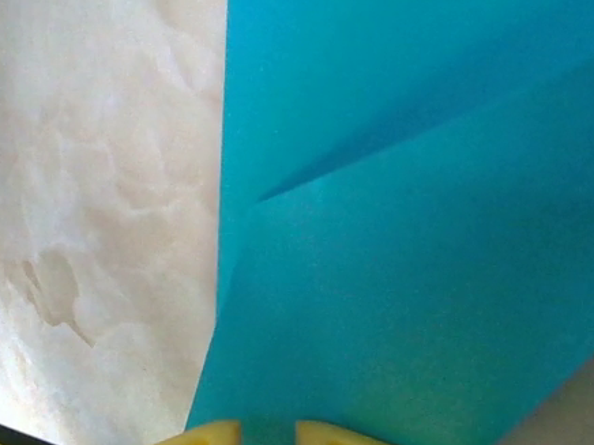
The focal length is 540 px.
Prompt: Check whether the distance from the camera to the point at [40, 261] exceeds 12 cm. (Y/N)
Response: Y

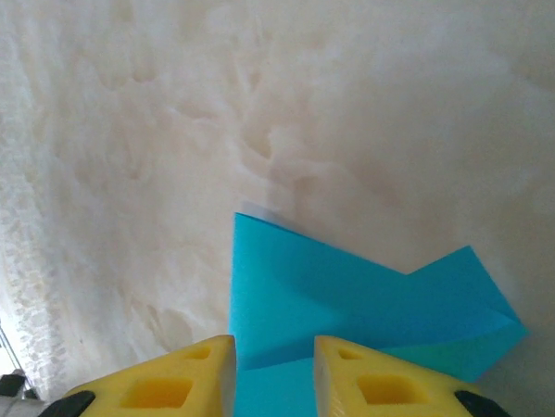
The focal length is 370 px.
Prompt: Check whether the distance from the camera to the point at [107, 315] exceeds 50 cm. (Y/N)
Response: N

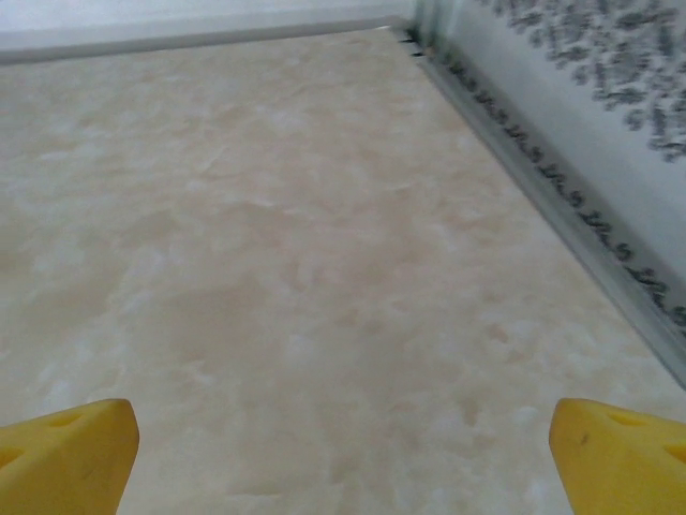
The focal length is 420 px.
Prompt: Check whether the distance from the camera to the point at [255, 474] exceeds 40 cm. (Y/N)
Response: N

